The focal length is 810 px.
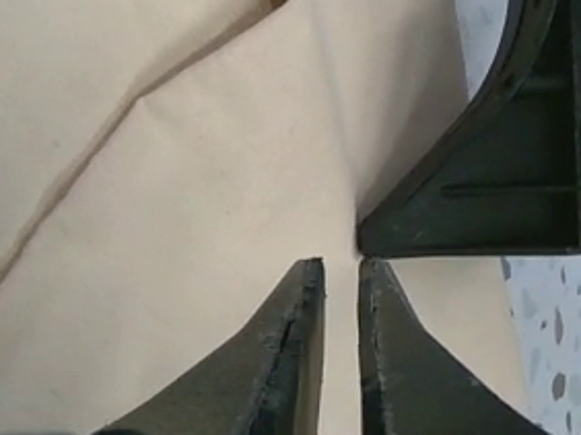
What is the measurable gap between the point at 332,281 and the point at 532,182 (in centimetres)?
8.0

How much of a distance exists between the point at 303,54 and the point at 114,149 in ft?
0.276

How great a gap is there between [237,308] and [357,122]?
0.291ft

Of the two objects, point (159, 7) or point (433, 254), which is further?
point (433, 254)

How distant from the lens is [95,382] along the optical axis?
0.715 feet

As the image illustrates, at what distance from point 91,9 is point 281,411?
0.532 ft

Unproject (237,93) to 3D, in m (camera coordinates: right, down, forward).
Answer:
(-0.016, -0.039, 0.256)

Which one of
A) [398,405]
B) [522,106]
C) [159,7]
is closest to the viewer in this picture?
[398,405]

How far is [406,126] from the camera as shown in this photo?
1.070 ft

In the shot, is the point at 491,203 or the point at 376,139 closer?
the point at 491,203

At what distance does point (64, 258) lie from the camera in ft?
0.694

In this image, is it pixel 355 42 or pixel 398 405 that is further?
pixel 355 42

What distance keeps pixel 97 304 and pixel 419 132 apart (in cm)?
16.3

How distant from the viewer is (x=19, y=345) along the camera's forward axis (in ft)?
0.667

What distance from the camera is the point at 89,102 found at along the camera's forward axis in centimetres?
21.7

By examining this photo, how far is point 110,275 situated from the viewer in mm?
222

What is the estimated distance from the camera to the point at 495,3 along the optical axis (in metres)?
0.426

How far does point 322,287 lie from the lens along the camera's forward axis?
132 millimetres

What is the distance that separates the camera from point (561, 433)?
46.4 centimetres

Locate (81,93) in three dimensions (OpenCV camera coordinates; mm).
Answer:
(-54, -33, 216)

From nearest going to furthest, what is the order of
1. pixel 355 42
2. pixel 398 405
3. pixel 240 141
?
pixel 398 405 → pixel 240 141 → pixel 355 42

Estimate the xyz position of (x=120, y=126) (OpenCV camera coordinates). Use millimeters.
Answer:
(-45, -25, 222)

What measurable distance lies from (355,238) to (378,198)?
2.1cm
